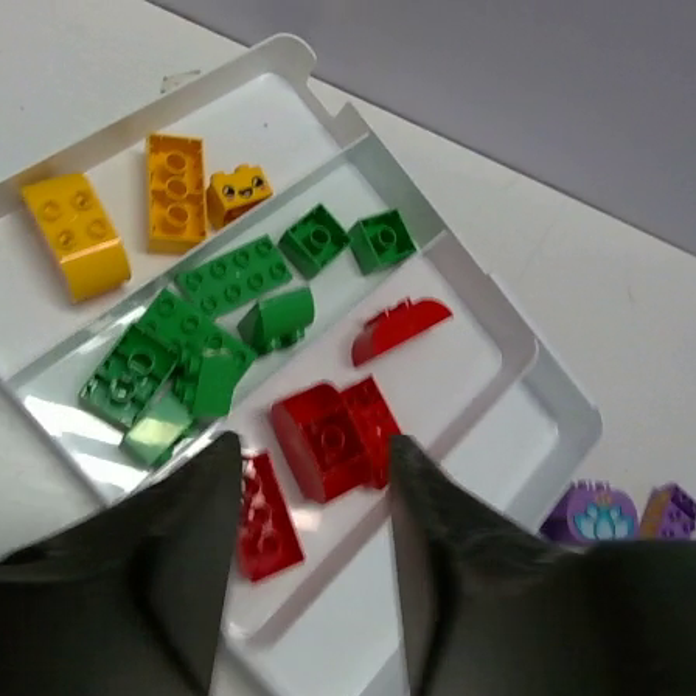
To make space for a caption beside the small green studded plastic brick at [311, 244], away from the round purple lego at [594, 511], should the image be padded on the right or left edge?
Left.
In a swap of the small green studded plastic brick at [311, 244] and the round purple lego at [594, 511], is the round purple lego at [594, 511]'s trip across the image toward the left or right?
Left.
